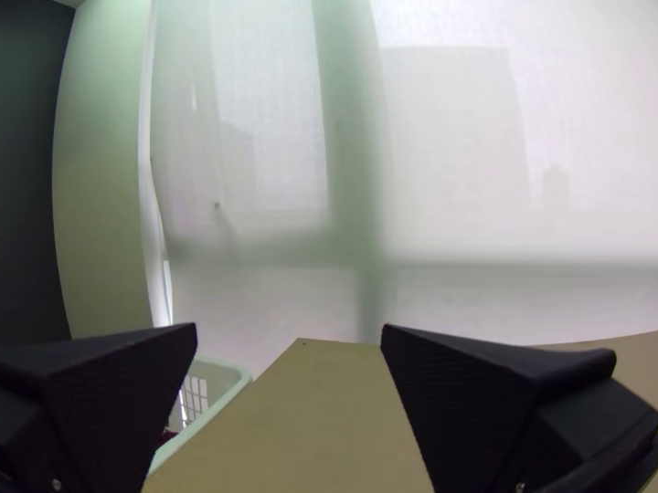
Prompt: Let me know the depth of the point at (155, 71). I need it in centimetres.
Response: About 67.3 centimetres

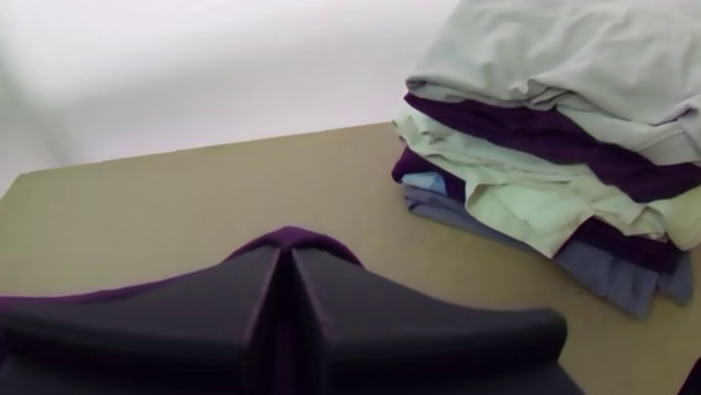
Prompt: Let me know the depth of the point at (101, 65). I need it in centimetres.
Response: About 55.3 centimetres

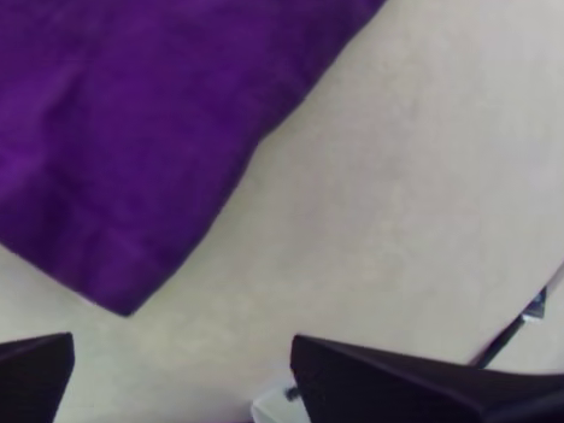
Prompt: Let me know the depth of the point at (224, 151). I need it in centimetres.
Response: About 11.2 centimetres

